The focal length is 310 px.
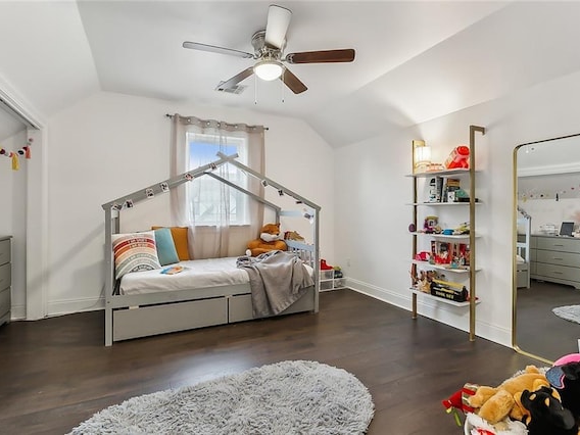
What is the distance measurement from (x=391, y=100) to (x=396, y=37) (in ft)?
3.37

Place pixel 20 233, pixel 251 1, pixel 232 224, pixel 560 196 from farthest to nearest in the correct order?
pixel 232 224 > pixel 20 233 > pixel 560 196 > pixel 251 1

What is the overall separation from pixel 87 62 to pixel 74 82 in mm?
293

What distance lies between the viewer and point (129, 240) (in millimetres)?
3135

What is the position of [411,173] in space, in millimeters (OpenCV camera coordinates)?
(1399, -517, 3688)

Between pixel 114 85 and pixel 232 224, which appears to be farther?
pixel 232 224

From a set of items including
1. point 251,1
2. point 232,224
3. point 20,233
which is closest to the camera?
point 251,1

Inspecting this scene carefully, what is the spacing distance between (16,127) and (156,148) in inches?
52.8

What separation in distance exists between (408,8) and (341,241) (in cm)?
324

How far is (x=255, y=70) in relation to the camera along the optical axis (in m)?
2.35

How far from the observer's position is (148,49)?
2630 millimetres

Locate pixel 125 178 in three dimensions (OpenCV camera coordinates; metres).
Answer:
(-1.97, -0.47, 3.64)

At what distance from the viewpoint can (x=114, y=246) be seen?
3081mm

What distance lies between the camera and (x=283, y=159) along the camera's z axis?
15.1ft

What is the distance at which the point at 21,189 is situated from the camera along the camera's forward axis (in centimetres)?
309

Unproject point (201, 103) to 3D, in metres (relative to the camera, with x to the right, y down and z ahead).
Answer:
(-1.14, -1.46, 3.95)

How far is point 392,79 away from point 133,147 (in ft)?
9.89

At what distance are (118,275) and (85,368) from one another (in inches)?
33.5

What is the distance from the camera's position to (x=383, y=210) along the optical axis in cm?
411

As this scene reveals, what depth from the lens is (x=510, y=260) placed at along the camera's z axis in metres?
2.75

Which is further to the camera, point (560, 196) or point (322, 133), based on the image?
point (322, 133)

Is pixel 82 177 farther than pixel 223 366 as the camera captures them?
Yes

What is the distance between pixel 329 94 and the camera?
12.2 feet
